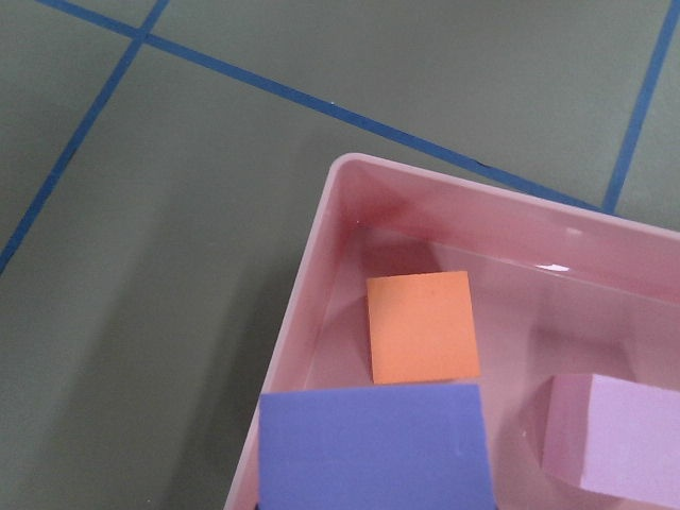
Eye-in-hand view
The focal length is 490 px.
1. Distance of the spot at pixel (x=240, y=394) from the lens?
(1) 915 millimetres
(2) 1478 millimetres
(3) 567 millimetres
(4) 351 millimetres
(4) 351 millimetres
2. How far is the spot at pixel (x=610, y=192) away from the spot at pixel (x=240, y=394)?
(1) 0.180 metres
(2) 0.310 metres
(2) 0.310 metres
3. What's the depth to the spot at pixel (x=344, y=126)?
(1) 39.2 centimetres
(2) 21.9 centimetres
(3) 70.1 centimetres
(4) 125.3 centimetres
(1) 39.2 centimetres
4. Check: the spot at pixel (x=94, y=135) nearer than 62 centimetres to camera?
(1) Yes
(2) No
(1) Yes
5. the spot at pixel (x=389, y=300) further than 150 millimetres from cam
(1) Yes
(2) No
(1) Yes
